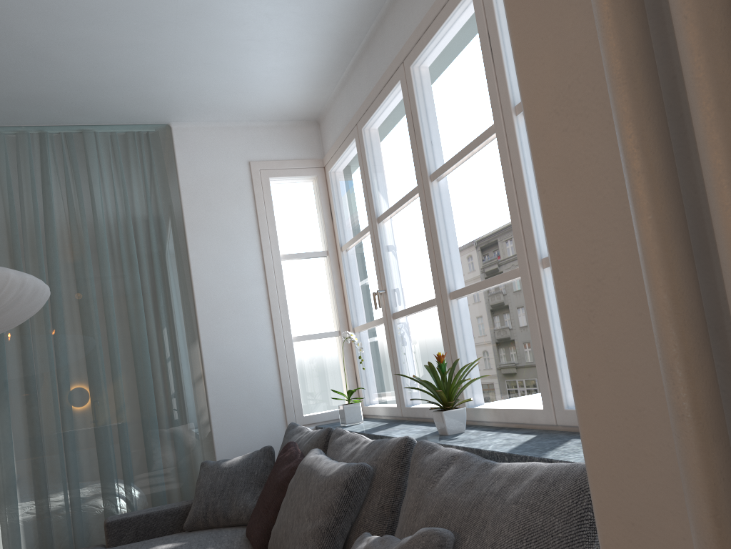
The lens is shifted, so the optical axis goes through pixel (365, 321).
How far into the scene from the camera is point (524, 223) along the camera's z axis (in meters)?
2.16

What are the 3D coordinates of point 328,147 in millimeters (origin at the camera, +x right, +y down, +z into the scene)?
(-243, -1130, 4094)

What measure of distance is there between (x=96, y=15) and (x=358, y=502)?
2.32 meters

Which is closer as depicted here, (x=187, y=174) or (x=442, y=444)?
(x=442, y=444)

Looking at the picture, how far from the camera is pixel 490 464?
147 centimetres

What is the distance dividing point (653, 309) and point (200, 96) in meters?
3.64

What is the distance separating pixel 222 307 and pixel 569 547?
10.1 feet

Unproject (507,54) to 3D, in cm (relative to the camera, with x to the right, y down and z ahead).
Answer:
(381, -718, 1698)

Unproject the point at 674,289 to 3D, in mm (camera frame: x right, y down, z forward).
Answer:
(180, -19, 368)

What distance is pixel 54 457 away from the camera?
348 centimetres

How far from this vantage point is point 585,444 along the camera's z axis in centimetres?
51

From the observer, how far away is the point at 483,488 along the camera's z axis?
139cm

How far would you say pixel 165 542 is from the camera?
9.86ft

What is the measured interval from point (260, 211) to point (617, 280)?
3.71 metres

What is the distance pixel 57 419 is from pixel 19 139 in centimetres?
161

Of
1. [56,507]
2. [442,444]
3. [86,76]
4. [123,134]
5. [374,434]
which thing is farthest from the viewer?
[123,134]

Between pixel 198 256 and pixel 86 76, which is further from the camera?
pixel 198 256

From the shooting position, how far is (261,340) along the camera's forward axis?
3.92m

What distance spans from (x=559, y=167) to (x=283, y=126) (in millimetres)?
3877

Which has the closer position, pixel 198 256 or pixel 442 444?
pixel 442 444

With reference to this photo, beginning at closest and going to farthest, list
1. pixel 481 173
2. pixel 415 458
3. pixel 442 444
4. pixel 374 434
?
pixel 415 458, pixel 442 444, pixel 374 434, pixel 481 173

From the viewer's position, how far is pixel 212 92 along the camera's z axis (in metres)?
3.58

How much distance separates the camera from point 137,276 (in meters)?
3.73
